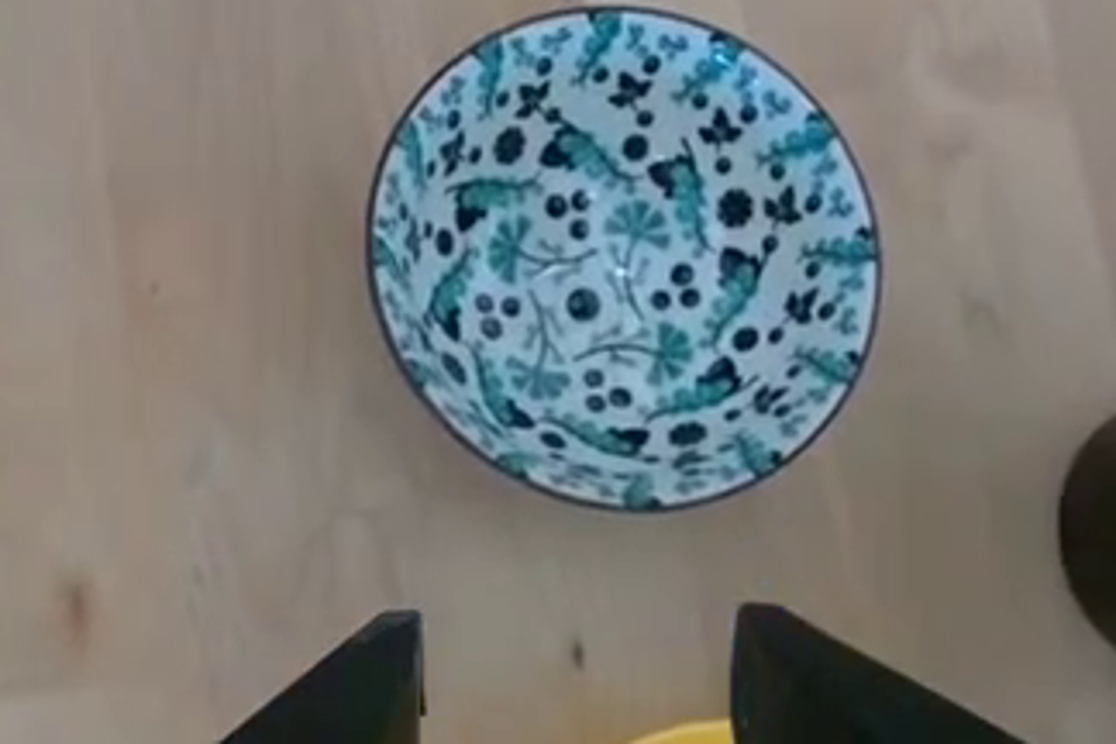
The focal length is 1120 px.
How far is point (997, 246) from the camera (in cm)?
32.3
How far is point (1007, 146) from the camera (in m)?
0.328
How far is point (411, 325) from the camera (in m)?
0.256
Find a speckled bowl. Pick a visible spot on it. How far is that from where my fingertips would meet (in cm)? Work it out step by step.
Where the fingertips would meet: pixel (569, 652), depth ≈ 10.9 cm
Speckled bowl: pixel (625, 256), depth ≈ 30.2 cm
Forward = object depth - fingertip depth = 30.2 - 10.9 = 19.3 cm
Right of the fingertips ≈ 3.4 cm
Down from the fingertips ≈ -7.4 cm
Distance = sqrt(forward^2 + right^2 + down^2) = sqrt(19.3^2 + 3.4^2 + (-7.4)^2) = 20.9 cm
